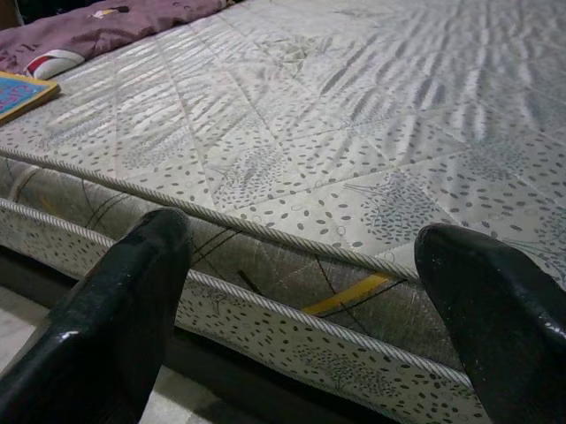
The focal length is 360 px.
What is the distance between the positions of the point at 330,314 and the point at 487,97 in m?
0.398

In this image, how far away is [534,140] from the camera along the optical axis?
41.1cm

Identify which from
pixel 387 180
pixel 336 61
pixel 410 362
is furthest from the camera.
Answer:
pixel 336 61

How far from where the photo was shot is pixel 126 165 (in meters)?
0.428

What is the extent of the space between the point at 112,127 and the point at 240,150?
21.2cm

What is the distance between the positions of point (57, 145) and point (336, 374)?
1.501 ft

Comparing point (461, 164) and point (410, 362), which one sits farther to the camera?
point (461, 164)

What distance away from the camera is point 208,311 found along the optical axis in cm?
40.9

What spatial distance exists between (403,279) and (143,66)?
65.1 centimetres

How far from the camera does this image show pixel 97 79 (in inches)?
26.32

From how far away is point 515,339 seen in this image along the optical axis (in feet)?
0.203

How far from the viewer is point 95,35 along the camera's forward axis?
785 millimetres

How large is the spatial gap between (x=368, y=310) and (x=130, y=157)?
1.091 feet

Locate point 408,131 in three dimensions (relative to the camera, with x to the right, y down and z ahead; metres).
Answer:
(0.153, -0.098, 0.440)

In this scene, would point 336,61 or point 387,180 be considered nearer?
point 387,180

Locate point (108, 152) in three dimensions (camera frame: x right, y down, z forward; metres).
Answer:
(-0.224, -0.075, 0.457)

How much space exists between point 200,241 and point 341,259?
140mm

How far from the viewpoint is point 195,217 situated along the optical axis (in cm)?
35.5

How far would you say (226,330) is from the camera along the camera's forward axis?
16.53 inches

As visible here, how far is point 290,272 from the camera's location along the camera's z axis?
1.032 ft

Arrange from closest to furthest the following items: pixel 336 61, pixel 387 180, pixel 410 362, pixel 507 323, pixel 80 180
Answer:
pixel 507 323 → pixel 410 362 → pixel 387 180 → pixel 80 180 → pixel 336 61

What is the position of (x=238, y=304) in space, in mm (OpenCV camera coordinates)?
(-46, 96, 366)

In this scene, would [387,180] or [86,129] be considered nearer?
[387,180]
